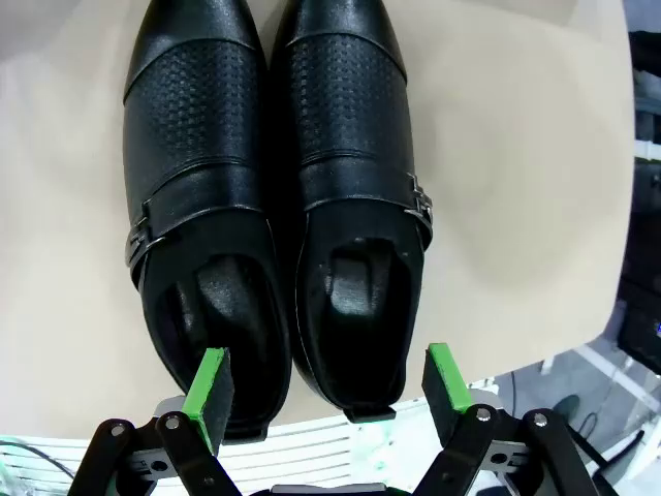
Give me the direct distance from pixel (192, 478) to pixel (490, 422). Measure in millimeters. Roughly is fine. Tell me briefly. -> Between pixel (192, 478) and pixel (490, 422), the distance is 80 mm.
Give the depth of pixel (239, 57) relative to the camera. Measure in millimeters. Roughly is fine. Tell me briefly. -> From where the picture was taken, pixel (239, 57) is about 169 mm away.
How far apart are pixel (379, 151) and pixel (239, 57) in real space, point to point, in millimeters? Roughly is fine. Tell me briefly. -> Between pixel (379, 151) and pixel (239, 57), the distance is 87 mm.
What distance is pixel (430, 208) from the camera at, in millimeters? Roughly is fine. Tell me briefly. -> Looking through the camera, pixel (430, 208) is about 186 mm away.
